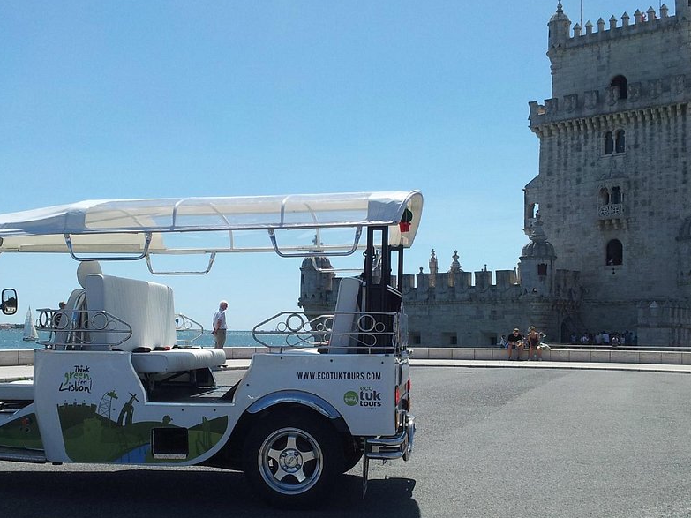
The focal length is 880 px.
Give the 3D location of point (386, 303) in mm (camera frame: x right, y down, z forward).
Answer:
(344, 371, 7380)

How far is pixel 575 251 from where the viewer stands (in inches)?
1970

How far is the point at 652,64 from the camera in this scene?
48603 mm

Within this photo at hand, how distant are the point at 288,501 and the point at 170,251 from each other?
3.33 m

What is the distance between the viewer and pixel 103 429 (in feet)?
22.5

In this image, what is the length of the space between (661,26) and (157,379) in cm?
4668

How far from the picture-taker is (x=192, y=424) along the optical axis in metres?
6.80

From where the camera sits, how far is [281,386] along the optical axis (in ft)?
22.2

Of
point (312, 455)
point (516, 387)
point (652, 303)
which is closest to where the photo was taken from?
point (312, 455)

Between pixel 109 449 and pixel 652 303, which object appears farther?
pixel 652 303

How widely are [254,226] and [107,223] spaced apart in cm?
146

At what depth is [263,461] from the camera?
6660mm

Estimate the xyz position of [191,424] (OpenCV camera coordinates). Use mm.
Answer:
(-1211, 1302, 6796)

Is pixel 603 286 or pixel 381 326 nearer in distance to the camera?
pixel 381 326

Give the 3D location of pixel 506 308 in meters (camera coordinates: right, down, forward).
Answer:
(8.65, 2.69, 48.05)

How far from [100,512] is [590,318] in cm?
4511

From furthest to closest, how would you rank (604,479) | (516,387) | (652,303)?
(652,303), (516,387), (604,479)

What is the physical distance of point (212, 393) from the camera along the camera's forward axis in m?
7.60

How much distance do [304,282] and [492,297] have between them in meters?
11.2

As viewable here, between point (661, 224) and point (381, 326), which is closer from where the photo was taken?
point (381, 326)

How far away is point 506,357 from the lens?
1423 inches

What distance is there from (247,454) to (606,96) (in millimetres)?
46275

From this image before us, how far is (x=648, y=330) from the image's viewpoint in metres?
45.3
